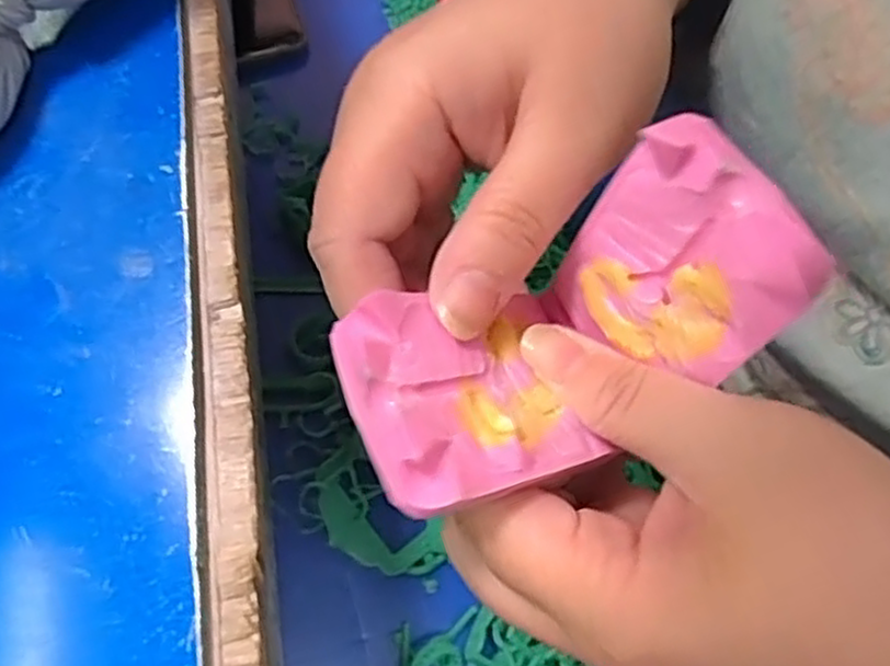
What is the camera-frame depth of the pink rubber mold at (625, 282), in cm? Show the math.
Edges: (366, 454), (788, 198)
Physical size across the view ≈ 10.4 cm
Size in pixels = sqrt((788 - 366)^2 + (454 - 198)^2) = 494 px
Focal length ≈ 800 px
Distance from the camera = focal length * physical size / size in pixels = 800 * 10.4 / 494 = 16.8 cm
